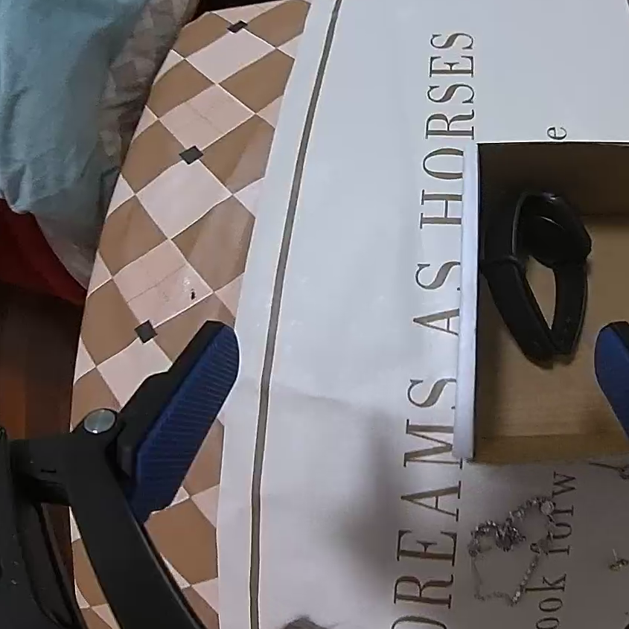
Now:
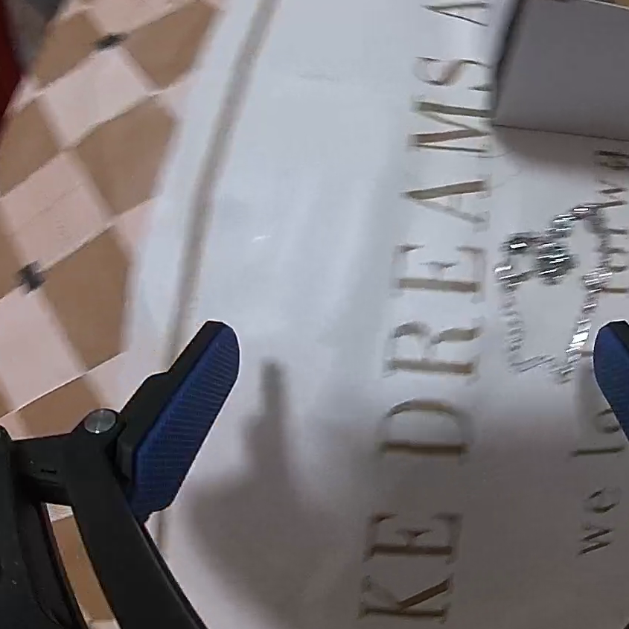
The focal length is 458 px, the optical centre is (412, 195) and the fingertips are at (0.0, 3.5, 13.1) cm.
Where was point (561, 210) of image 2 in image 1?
[518, 504]
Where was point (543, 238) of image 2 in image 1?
[501, 524]
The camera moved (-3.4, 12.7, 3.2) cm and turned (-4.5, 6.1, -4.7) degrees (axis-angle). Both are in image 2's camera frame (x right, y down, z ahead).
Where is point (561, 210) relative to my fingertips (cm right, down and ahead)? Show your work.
Match in image 1: (518, 504)
Lens distortion: too large to triangulate
Depth by eye ≈ 15.7 cm
Right of the camera ≈ 5.3 cm
Down from the camera ≈ 0.5 cm
From the fingertips = (right, down, depth) - fingertips = (5.3, 0.5, 15.7) - (0.0, 3.5, 13.1) = (5.3, -3.0, 2.6) cm
Between the fingers? no
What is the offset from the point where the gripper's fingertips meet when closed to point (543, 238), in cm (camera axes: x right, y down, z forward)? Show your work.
Match in image 1: (501, 524)
Lens distortion: too large to triangulate
Depth by eye ≈ 15.3 cm
Right of the camera = (x - centre x) × depth / focal length = (543 - 412) × 15.3 / 458 = 4.4 cm
Down from the camera = (y - centre y) × depth / focal length = (238 - 195) × 15.3 / 458 = 1.4 cm
From the fingertips = (right, down, depth) - fingertips = (4.4, 1.4, 15.3) - (0.0, 3.5, 13.1) = (4.4, -2.1, 2.2) cm
Between the fingers? no
